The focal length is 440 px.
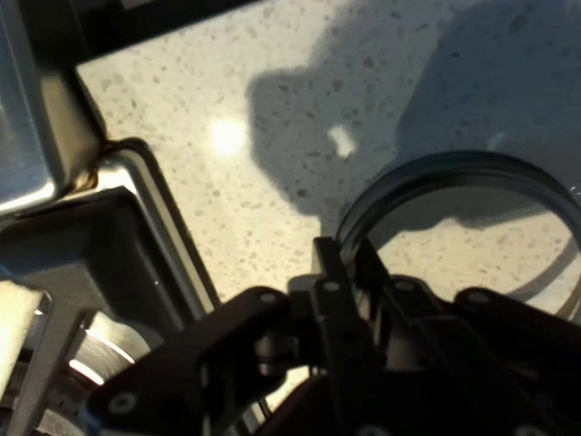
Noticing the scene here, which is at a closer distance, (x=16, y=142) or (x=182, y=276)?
(x=16, y=142)

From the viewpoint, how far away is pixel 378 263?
145 mm

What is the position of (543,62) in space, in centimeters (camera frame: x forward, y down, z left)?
(14.9, -5.0, -8.1)

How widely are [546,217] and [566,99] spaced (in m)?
0.045

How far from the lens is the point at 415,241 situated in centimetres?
18.2

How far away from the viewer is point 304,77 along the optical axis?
15.2 centimetres

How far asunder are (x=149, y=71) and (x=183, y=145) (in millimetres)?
29

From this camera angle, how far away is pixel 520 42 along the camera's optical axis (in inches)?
5.75

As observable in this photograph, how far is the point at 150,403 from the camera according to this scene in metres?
0.082

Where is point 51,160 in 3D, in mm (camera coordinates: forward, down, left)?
(141, -19, 79)

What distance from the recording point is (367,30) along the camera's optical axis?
0.145m

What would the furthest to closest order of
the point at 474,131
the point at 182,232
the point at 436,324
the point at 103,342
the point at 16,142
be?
1. the point at 103,342
2. the point at 182,232
3. the point at 474,131
4. the point at 16,142
5. the point at 436,324

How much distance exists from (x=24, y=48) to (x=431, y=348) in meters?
0.148

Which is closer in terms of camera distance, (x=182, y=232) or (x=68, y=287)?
(x=68, y=287)

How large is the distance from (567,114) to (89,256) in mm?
167

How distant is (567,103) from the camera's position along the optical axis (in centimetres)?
15.5

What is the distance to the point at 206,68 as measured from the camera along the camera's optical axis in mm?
151

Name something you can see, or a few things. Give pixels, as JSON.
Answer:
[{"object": "dark ring-shaped lid", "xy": [463, 165]}]
